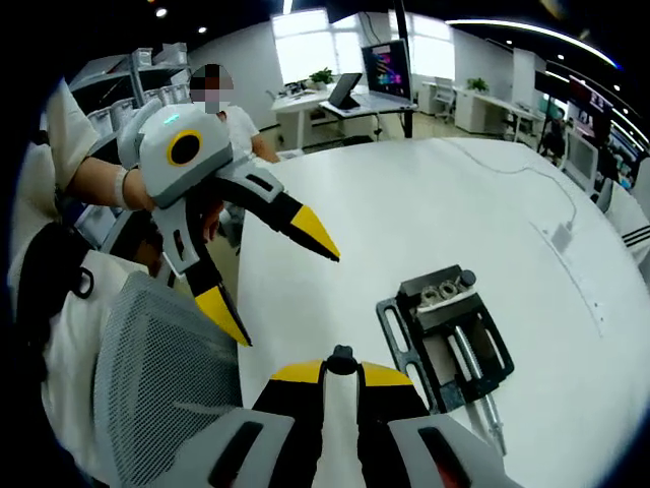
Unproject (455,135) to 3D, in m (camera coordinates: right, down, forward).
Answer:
(1.920, -1.968, 2.657)

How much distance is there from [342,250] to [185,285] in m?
1.50

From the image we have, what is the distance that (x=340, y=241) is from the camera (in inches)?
13.17

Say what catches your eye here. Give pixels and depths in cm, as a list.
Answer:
- dark held stopper (340, 354): 11.9 cm

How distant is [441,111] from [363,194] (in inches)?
177.04

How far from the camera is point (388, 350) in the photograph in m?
0.22

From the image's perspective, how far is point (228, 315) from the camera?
12.8cm

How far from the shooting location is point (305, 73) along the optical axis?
2.91 m

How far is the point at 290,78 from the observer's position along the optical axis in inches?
115.97

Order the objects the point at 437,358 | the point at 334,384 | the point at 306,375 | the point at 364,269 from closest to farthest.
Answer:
1. the point at 306,375
2. the point at 437,358
3. the point at 334,384
4. the point at 364,269

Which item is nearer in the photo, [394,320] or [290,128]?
[394,320]

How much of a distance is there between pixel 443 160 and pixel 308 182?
0.37m

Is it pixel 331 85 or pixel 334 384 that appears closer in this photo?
pixel 334 384

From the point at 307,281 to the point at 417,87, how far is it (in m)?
4.85

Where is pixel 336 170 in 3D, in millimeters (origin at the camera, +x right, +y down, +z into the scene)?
(3, -212, 488)

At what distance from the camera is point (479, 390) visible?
136 millimetres

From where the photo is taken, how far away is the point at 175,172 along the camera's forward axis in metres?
0.11

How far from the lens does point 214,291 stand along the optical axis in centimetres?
12.7
